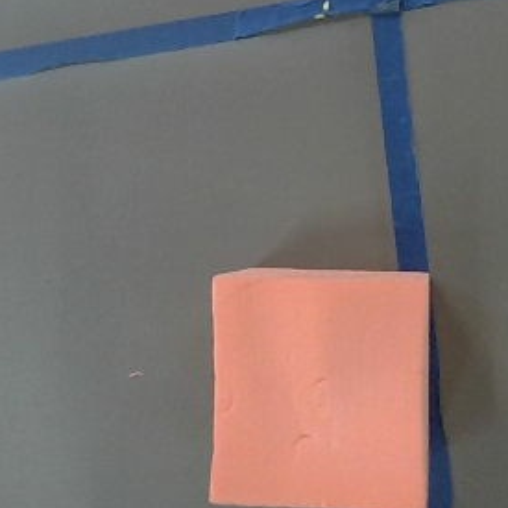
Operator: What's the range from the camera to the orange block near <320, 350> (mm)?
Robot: 225 millimeters
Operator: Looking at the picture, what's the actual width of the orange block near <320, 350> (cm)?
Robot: 5.6 centimeters
